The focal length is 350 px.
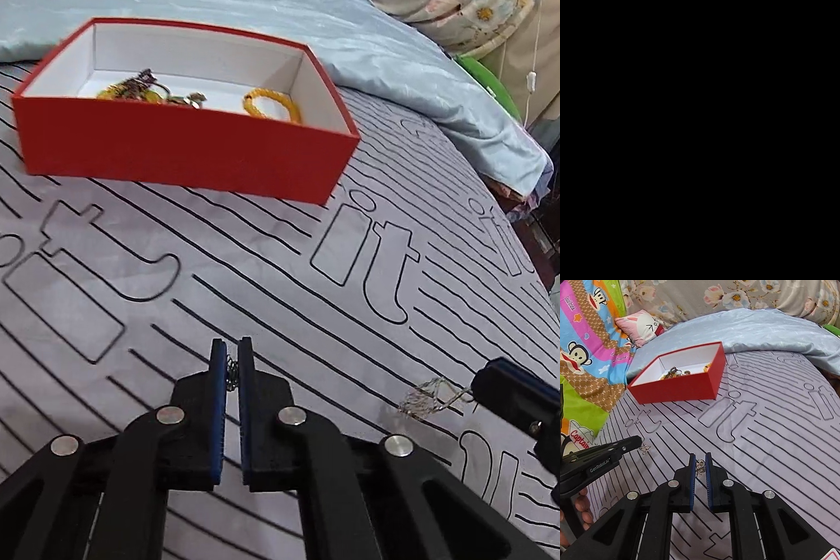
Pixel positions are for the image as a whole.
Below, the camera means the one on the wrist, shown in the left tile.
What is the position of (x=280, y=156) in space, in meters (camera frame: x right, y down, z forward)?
(0.002, -0.079, 0.211)

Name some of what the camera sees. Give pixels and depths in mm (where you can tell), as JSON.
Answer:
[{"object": "box", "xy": [175, 158], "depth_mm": 201}, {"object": "chain", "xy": [232, 374]}]

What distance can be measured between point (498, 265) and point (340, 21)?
0.586m

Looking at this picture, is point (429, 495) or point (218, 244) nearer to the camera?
point (429, 495)

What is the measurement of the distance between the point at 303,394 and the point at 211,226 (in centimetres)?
11.6

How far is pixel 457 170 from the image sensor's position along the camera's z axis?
1.243ft

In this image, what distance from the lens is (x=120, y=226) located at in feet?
0.628

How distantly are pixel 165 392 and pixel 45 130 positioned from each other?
0.171 m

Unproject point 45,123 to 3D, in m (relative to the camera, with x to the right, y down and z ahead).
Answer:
(-0.139, -0.094, 0.156)

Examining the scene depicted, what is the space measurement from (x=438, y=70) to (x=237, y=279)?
743 millimetres

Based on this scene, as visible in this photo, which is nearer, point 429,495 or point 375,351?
point 429,495

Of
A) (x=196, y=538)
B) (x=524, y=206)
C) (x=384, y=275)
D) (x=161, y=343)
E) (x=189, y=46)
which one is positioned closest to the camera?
(x=196, y=538)

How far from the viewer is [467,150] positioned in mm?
515

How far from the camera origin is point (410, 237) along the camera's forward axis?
0.901 ft

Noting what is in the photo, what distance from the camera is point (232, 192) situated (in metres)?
0.235

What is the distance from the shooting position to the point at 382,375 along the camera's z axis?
20.0cm

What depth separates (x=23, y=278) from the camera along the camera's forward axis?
5.99 inches

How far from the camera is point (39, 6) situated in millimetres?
275
